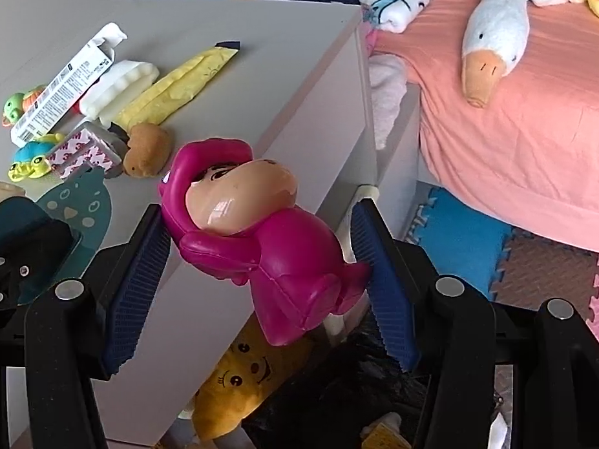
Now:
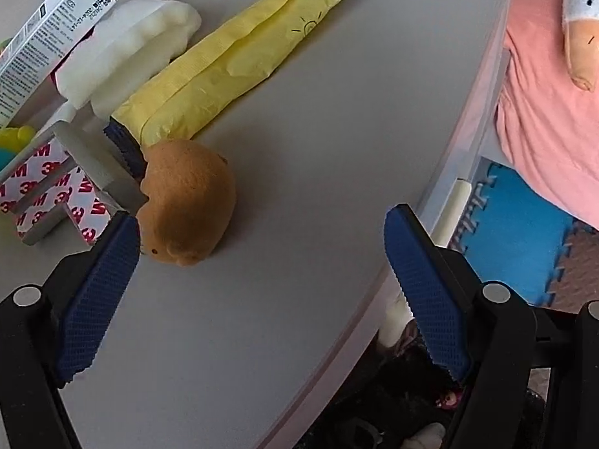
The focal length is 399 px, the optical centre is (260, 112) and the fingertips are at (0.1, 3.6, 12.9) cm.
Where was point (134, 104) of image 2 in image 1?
[123, 113]
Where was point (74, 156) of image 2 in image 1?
[95, 138]
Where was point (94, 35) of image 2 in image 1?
[100, 81]
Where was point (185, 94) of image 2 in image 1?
[149, 107]
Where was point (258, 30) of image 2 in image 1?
[185, 75]
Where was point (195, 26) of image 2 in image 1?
[155, 75]
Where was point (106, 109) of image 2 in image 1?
[108, 119]
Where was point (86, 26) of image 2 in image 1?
[95, 76]
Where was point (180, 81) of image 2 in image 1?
[146, 100]
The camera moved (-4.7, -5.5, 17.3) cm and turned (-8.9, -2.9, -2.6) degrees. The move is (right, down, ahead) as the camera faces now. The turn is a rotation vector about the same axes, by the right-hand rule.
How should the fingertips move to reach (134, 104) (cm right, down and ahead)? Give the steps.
In image 1: (123, 113)
Lens distortion: small
Corrected for the turn = (123, 113) rotated by (8.9, 2.9, 2.6) degrees = (145, 45)
Disparity in y = 45 - 104 = -59 px
Pixels from centre = 45 - 112 = -67 px
Depth = (focal length * move down - pixels from centre * move ahead) / disparity = (399 * (-5.5) - (-67) * 17.3) / (-59) = (-2194.5 - (-1159.1)) / (-59) = -1035.4 / (-59) = 17.5 cm
Right of the camera: about -5.7 cm
Down from the camera: about -0.4 cm
From the fingertips = (right, down, depth) - fingertips = (-5.7, -0.4, 17.5) - (0.1, 3.6, 12.9) = (-5.8, -4.0, 4.6) cm
If I closed now, would that point be between the fingertips? no
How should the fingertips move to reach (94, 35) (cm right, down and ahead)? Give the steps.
In image 1: (100, 81)
Lens distortion: too large to triangulate
Estimated depth: about 20.8 cm
Right of the camera: about -9.4 cm
Down from the camera: about -4.4 cm
From the fingertips = (right, down, depth) - fingertips = (-9.4, -4.4, 20.8) - (0.1, 3.6, 12.9) = (-9.5, -8.0, 7.9) cm
If I closed now, would that point be between the fingertips? no
